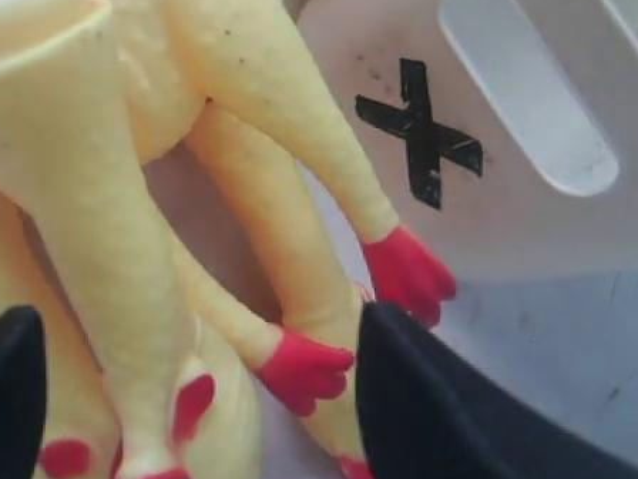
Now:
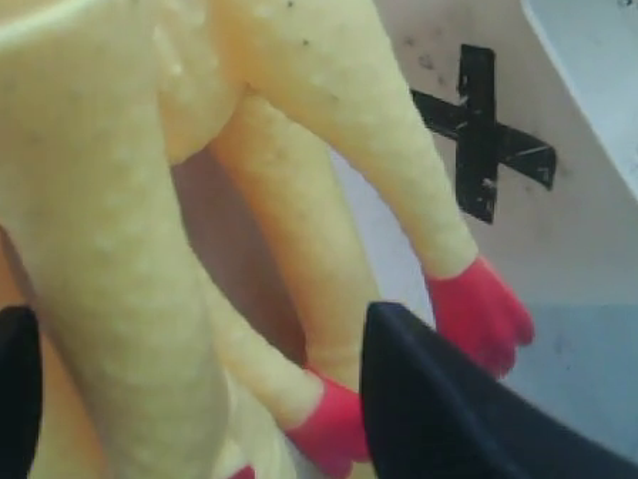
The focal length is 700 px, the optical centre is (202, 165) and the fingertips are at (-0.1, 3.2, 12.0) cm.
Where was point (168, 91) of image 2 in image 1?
[139, 100]
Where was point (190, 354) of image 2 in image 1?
[154, 284]
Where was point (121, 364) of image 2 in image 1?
[104, 288]
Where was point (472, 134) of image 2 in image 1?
[416, 133]
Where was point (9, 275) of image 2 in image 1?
[27, 249]
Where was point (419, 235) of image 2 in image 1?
[349, 209]
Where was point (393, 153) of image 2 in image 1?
[320, 142]
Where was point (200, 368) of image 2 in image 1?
[164, 297]
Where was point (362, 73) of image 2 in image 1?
[289, 82]
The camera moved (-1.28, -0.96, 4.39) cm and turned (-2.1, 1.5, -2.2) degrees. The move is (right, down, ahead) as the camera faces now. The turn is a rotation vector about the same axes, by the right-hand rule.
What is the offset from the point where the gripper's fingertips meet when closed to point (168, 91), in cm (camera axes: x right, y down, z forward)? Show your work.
In image 1: (139, 100)
Lens distortion: small
With the camera's turn undone = (139, 100) rotated by (2.1, -1.5, 2.2) degrees = (123, 71)
Disparity in x = 123 - 168 = -45 px
Pixels from centre = 123 - 202 = -79 px
Depth = (focal length × move right - pixels from centre × move ahead) / disparity = (700 × (-1.28) - (-79) × 4.39) / (-45) = (-896 - (-346.81)) / (-45) = -549.19 / (-45) = 12.2 cm
Right of the camera = (x - centre x) × depth / focal length = (168 - 202) × 12.2 / 700 = -0.6 cm
Down from the camera = (y - centre y) × depth / focal length = (91 - 165) × 12.2 / 700 = -1.3 cm
Offset = (right, down, depth) - fingertips = (-0.6, -1.3, 12.2) - (-0.1, 3.2, 12.0) = (-0.5, -4.5, 0.2) cm
Between the fingers? no
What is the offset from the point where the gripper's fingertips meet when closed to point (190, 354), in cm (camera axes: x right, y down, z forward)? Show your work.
In image 1: (154, 284)
Lens distortion: small
With the camera's turn undone = (154, 284) rotated by (2.1, -1.5, 2.2) degrees = (132, 256)
Disparity in y = 256 - 354 = -98 px
Pixels from centre = 256 - 165 = 91 px
Depth = (focal length × move down - pixels from centre × move ahead) / disparity = (700 × (-0.96) - 91 × 4.39) / (-98) = (-672 - 399.49) / (-98) = -1071.49 / (-98) = 10.9 cm
Right of the camera = (x - centre x) × depth / focal length = (190 - 202) × 10.9 / 700 = -0.2 cm
Down from the camera = (y - centre y) × depth / focal length = (354 - 165) × 10.9 / 700 = 2.9 cm
Offset = (right, down, depth) - fingertips = (-0.2, 2.9, 10.9) - (-0.1, 3.2, 12.0) = (-0.1, -0.3, -1.1) cm
Between the fingers? yes
